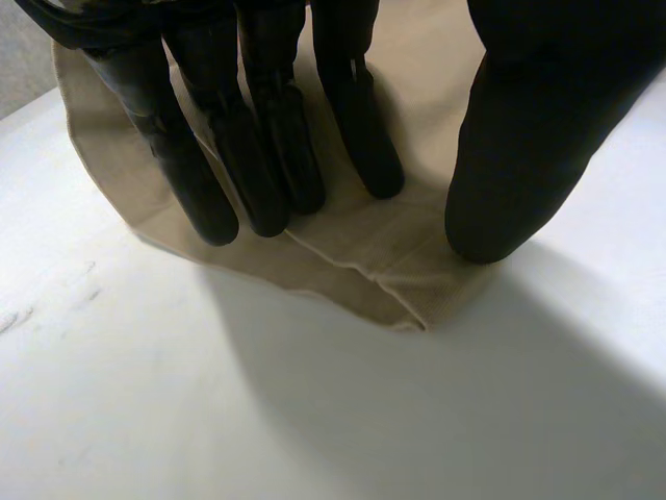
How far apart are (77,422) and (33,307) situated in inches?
3.30

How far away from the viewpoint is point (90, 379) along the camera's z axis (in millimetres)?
140

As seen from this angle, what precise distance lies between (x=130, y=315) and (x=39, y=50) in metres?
0.63

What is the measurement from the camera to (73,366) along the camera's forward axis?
147 mm

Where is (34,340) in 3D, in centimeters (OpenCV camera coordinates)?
(-12.4, 3.6, 16.8)

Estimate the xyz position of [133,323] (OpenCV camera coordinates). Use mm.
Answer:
(-74, 26, 151)

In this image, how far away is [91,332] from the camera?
0.514 feet

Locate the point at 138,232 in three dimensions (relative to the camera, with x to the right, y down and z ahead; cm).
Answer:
(-8.9, -0.9, 18.6)

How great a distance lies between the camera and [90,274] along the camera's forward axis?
0.18 meters

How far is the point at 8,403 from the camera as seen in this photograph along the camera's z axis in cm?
14.6

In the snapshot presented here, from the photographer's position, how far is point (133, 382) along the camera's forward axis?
0.13 m

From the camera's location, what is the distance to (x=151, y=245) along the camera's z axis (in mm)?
178

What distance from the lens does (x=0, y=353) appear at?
169mm

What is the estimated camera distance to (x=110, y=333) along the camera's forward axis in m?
0.15
